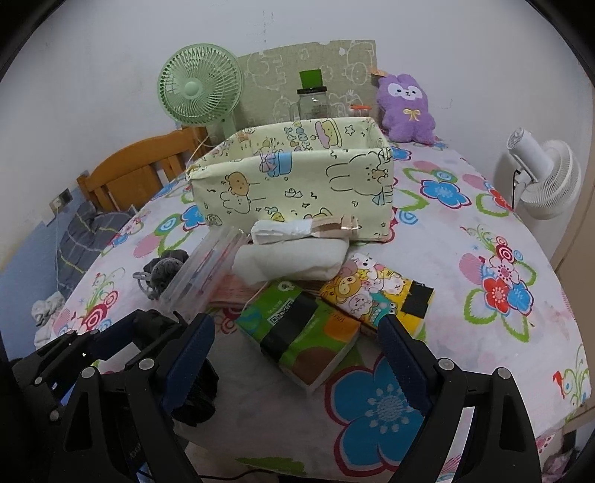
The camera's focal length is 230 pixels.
The Euclidean distance from the folded white cloth at (x=294, y=260) to the cartoon-print fabric box at (x=298, y=182) measures 3in.
The Euclidean distance from the point at (x=176, y=370) to the point at (x=311, y=69) measures 28in.
The Euclidean distance from the purple plush at (x=407, y=108) to the foil-wrapped roll at (x=301, y=229) measures 18in.
The Euclidean distance from the green tissue pack at (x=301, y=334) to the yellow cartoon tissue pack at (x=372, y=294) measures 2in.
